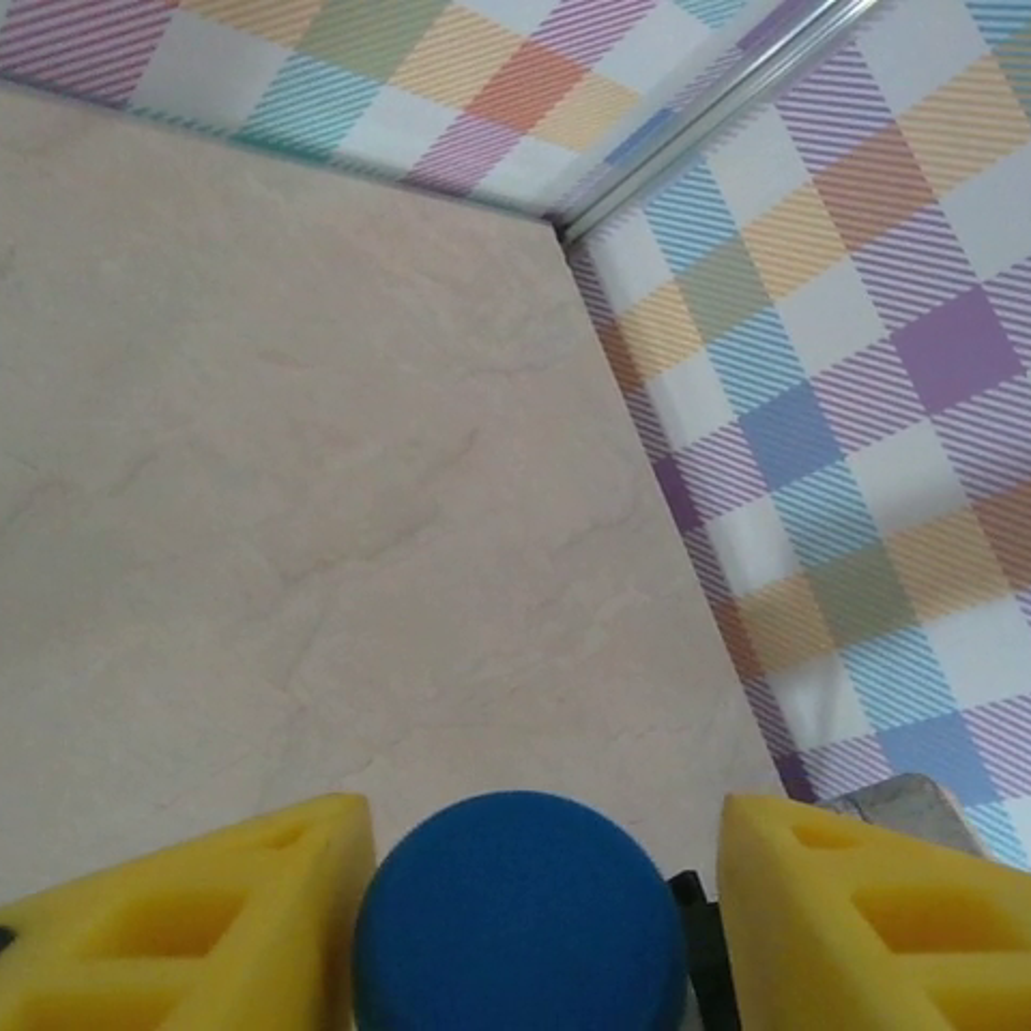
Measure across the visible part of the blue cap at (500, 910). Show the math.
Real span ≈ 3.1 cm
Edge pixels: (361, 910), (679, 910)
Apparent span = 679 - 361 = 318 px
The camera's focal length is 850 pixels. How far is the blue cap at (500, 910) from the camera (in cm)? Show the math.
Depth = focal length * real span / apparent span = 850 * 3.1 / 318 = 8.3 cm
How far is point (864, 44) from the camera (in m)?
0.786
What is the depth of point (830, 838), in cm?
7.8
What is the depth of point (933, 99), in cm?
75.5
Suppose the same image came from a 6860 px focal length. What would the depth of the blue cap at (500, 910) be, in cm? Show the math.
Depth = focal length * real span / apparent span = 6860 * 3.1 / 318 = 66.9 cm
